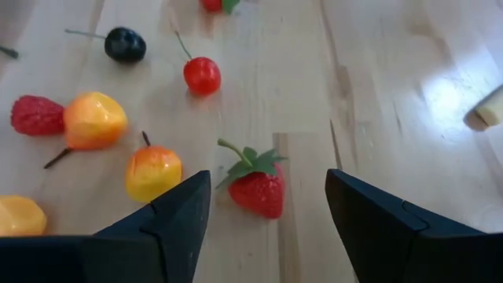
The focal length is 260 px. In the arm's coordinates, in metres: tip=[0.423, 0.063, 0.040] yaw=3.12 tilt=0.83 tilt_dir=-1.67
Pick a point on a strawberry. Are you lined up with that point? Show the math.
Strawberry: pixel (258, 189)
Spot straight below the gripper: (266, 197)
Offset right in the image ≈ -0.004 m
Offset up in the image ≈ 0.004 m
Image right, in the arm's axes = (cos(yaw), sin(yaw)) = (cos(3.12), sin(3.12)) = (-1.000, 0.022)
Image up, in the arm's axes = (-sin(yaw), cos(yaw)) = (-0.022, -1.000)
Move = offset right × image right + offset up × image up = -0.004 × (-1.000, 0.022) + 0.004 × (-0.022, -1.000) = (0.004, -0.004) m
Goal = tip + move = (0.423, 0.063) + (0.004, -0.004) = (0.427, 0.059) m
Length of the move = √(0.004² + (-0.004)²) = 0.006 m
Lined up (within 0.02 m)? 0.006 < 0.02, so yes
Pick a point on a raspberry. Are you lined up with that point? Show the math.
Raspberry: pixel (35, 115)
Spot straight below the gripper: (266, 197)
Offset right in the image ≈ -0.126 m
Offset up in the image ≈ 0.041 m
Image right, in the arm's axes = (cos(yaw), sin(yaw)) = (cos(3.12), sin(3.12)) = (-1.000, 0.022)
Image up, in the arm's axes = (-sin(yaw), cos(yaw)) = (-0.022, -1.000)
Move = offset right × image right + offset up × image up = -0.126 × (-1.000, 0.022) + 0.041 × (-0.022, -1.000) = (0.125, -0.044) m
Goal = tip + move = (0.423, 0.063) + (0.125, -0.044) = (0.548, 0.019) m
Length of the move = √(0.125² + (-0.044)²) = 0.133 m
Lined up (within 0.02 m)? 0.133 ≥ 0.02, so no
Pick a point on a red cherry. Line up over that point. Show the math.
Red cherry: pixel (202, 75)
Spot straight below the gripper: (266, 197)
Offset right in the image ≈ -0.039 m
Offset up in the image ≈ 0.077 m
Image right, in the arm's axes = (cos(yaw), sin(yaw)) = (cos(3.12), sin(3.12)) = (-1.000, 0.022)
Image up, in the arm's axes = (-sin(yaw), cos(yaw)) = (-0.022, -1.000)
Move = offset right × image right + offset up × image up = -0.039 × (-1.000, 0.022) + 0.077 × (-0.022, -1.000) = (0.037, -0.078) m
Goal = tip + move = (0.423, 0.063) + (0.037, -0.078) = (0.460, -0.015) m
Length of the move = √(0.037² + (-0.078)²) = 0.086 m
Lined up already (within 0.02 m)? 0.086 ≥ 0.02, so no
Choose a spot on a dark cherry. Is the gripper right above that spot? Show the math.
Dark cherry: pixel (124, 44)
Spot straight below the gripper: (266, 197)
Offset right in the image ≈ -0.090 m
Offset up in the image ≈ 0.097 m
Image right, in the arm's axes = (cos(yaw), sin(yaw)) = (cos(3.12), sin(3.12)) = (-1.000, 0.022)
Image up, in the arm's axes = (-sin(yaw), cos(yaw)) = (-0.022, -1.000)
Move = offset right × image right + offset up × image up = -0.090 × (-1.000, 0.022) + 0.097 × (-0.022, -1.000) = (0.088, -0.099) m
Goal = tip + move = (0.423, 0.063) + (0.088, -0.099) = (0.511, -0.036) m
Length of the move = √(0.088² + (-0.099)²) = 0.132 m
Lined up (within 0.02 m)? 0.132 ≥ 0.02, so no
